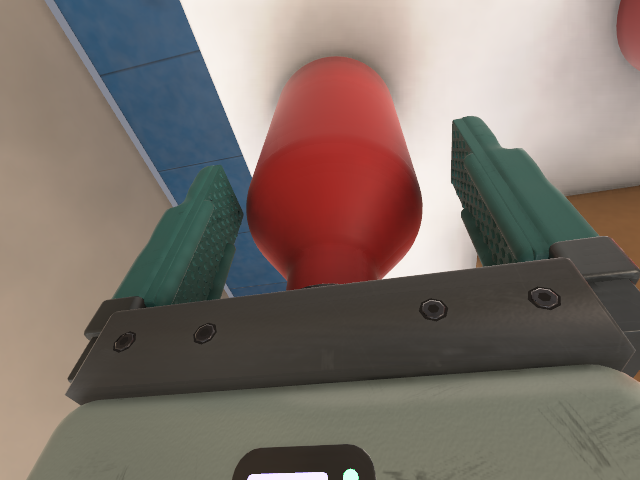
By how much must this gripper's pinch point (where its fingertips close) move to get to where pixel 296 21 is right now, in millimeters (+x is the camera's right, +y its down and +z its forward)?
(-20, -94, 46)

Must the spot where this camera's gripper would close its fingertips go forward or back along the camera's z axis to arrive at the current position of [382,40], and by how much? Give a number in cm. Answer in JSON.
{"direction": "forward", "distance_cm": 5.0}

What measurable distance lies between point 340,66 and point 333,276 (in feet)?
0.440

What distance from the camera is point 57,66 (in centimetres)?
83.4

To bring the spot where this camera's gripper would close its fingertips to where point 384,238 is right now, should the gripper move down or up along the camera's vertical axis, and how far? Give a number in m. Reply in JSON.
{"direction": "down", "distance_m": 0.029}

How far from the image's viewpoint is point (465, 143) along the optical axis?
0.120 m

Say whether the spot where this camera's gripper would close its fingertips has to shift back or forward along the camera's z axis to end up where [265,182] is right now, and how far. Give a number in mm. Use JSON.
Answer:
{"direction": "back", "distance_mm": 20}

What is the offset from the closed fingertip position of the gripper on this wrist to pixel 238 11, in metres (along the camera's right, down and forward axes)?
(-0.053, -0.098, 0.044)

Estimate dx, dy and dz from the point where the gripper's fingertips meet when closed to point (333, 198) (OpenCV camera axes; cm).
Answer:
(-0.3, 1.5, -3.2)

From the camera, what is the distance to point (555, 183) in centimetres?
26.0

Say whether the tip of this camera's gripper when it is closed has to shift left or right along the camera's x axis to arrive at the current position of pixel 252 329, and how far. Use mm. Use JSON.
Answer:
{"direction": "left", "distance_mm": 20}

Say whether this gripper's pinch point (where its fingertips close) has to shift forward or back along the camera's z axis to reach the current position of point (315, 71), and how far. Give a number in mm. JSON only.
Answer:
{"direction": "forward", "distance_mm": 36}

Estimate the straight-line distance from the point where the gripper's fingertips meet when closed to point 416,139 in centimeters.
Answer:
11.5

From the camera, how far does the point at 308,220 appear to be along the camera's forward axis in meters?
0.119

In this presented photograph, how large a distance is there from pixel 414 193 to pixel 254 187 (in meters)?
0.062

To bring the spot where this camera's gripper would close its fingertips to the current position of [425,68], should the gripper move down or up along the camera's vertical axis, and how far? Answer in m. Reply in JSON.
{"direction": "up", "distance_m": 0.074}

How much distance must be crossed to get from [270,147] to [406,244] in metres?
0.067

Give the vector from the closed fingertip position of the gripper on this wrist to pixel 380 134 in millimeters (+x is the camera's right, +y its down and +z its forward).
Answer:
(17, -12, -14)

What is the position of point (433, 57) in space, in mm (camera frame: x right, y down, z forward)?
(67, -108, 206)

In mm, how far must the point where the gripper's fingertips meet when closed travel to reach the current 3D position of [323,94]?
38
